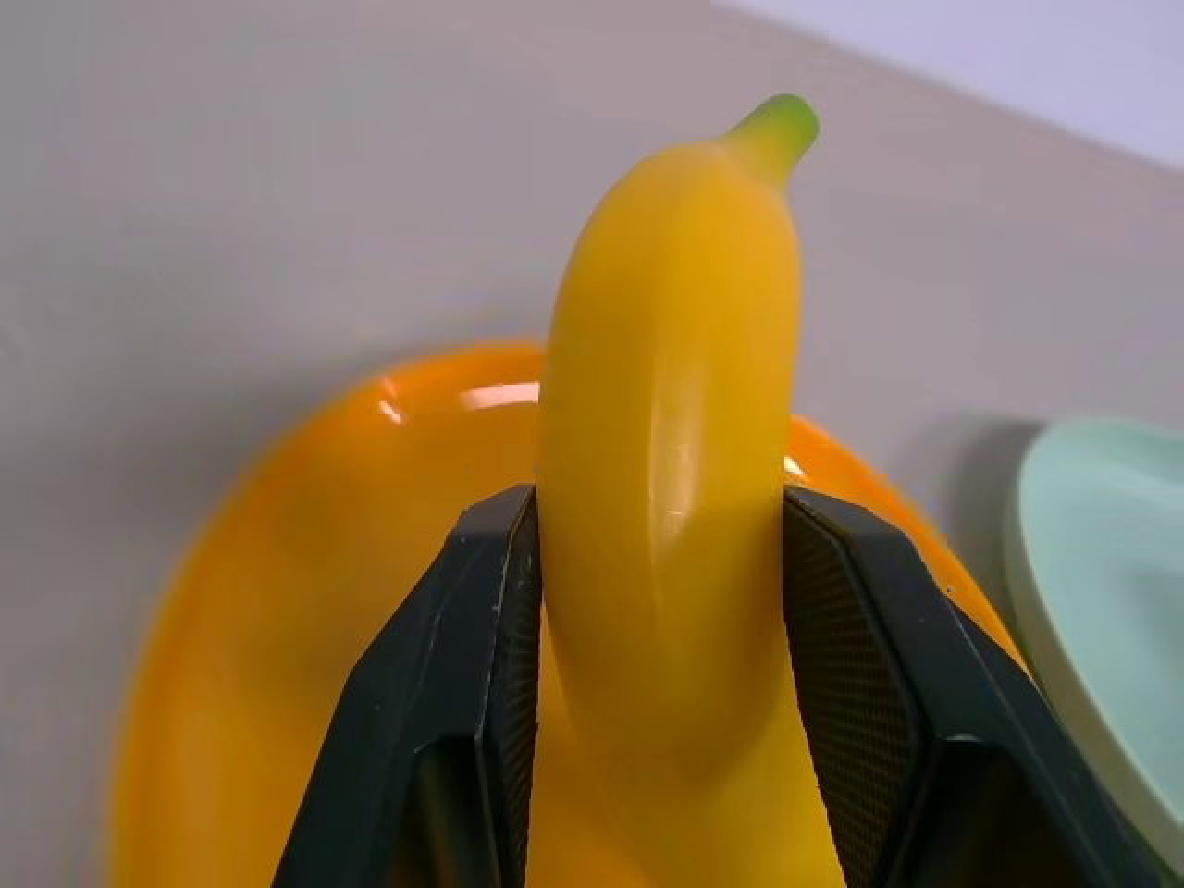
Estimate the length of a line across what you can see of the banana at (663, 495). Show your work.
True span ≈ 3.2 cm
Edge pixels: (539, 500), (781, 492)
Apparent span = √((781 − 539)² + (500 − 492)²) = 242 px
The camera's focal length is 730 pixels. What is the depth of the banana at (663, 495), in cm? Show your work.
Distance = focal length × true span / apparent span = 730 × 3.2 / 242 = 9.7 cm
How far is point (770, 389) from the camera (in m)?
0.098
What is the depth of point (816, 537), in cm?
8.3
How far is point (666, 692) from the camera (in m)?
0.087
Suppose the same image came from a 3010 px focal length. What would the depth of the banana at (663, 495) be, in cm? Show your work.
Distance = focal length × true span / apparent span = 3010 × 3.2 / 242 = 39.8 cm
